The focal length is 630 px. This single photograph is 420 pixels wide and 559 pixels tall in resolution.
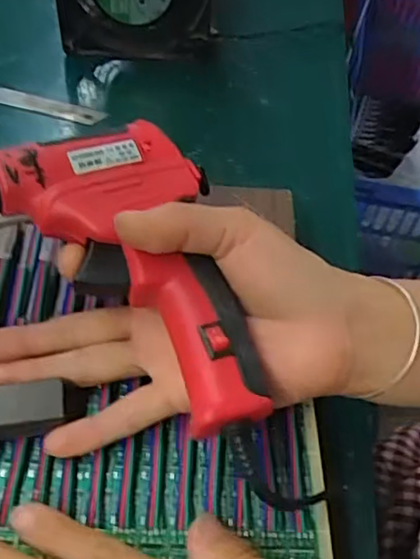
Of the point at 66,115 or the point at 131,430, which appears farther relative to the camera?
the point at 66,115

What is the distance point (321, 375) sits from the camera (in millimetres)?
271

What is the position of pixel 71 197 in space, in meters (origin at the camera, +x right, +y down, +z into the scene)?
(-0.060, -0.035, 0.267)

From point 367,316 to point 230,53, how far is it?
12.32 inches

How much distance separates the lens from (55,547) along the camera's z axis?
0.774 feet

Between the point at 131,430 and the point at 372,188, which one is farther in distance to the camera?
the point at 372,188

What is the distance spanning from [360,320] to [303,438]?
59 mm

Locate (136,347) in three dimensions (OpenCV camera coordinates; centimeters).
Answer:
(-3.3, 3.0, 28.0)

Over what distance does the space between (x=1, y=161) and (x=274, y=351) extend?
14.3 centimetres

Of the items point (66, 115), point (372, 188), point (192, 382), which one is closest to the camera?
point (192, 382)

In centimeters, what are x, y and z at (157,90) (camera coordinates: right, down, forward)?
(-4.3, -15.2, 49.7)

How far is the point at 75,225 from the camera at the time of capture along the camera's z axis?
0.267 m

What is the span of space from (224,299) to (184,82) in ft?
0.952

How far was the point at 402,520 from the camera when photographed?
0.395 meters

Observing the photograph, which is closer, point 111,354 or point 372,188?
point 111,354

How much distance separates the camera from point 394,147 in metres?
1.319

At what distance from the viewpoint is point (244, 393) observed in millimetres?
238

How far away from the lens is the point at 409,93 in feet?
4.532

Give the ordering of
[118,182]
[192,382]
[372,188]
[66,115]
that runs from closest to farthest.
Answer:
[192,382]
[118,182]
[66,115]
[372,188]

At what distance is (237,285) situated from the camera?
0.884 ft

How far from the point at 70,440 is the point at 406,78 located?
129.5 cm

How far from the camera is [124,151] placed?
28.5cm

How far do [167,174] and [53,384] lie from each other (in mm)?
106
